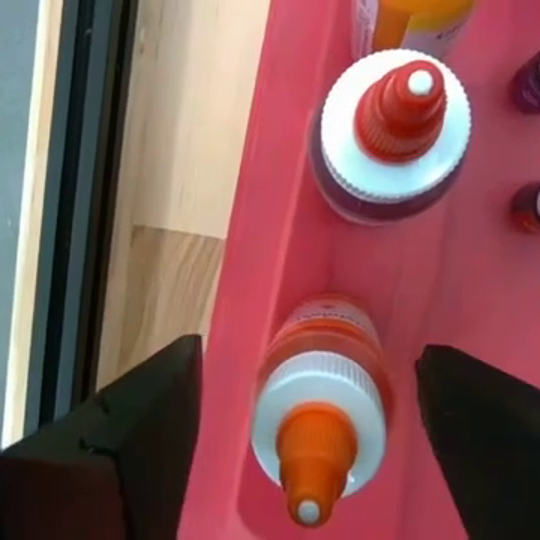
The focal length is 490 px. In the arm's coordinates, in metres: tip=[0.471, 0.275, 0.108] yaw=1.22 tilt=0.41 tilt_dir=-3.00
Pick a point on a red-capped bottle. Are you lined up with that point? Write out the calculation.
Red-capped bottle: at (396, 128)
Where the gripper would land: (315, 359)
Error right in the image ≈ 0.017 m
Error up in the image ≈ 0.041 m
Image right, in the arm's axes = (cos(yaw), sin(yaw)) = (cos(1.22), sin(1.22)) = (0.344, 0.939)
Image up, in the arm's axes = (-sin(yaw), cos(yaw)) = (-0.939, 0.344)
Move = error right * image right + error up * image up = 0.017 * (0.344, 0.939) + 0.041 * (-0.939, 0.344) = (-0.033, 0.030) m
Target = tip + move = (0.471, 0.275) + (-0.033, 0.030) = (0.438, 0.305) m
Length of the move = sqrt((-0.033)^2 + 0.030^2) = 0.045 m
Lined up (within 0.02 m)? 0.045 >= 0.02, so no
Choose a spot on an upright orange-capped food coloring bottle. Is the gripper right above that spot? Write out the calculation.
Upright orange-capped food coloring bottle: at (315, 413)
Where the gripper would land: (315, 359)
Error right in the image ≈ 0.002 m
Error up in the image ≈ -0.007 m
Image right, in the arm's axes = (cos(yaw), sin(yaw)) = (cos(1.22), sin(1.22)) = (0.344, 0.939)
Image up, in the arm's axes = (-sin(yaw), cos(yaw)) = (-0.939, 0.344)
Move = error right * image right + error up * image up = 0.002 * (0.344, 0.939) + (-0.007) * (-0.939, 0.344) = (0.007, -0.001) m
Target = tip + move = (0.471, 0.275) + (0.007, -0.001) = (0.478, 0.274) m
Length of the move = sqrt(0.007^2 + (-0.001)^2) = 0.007 m
Lined up (within 0.02 m)? 0.007 < 0.02, so yes
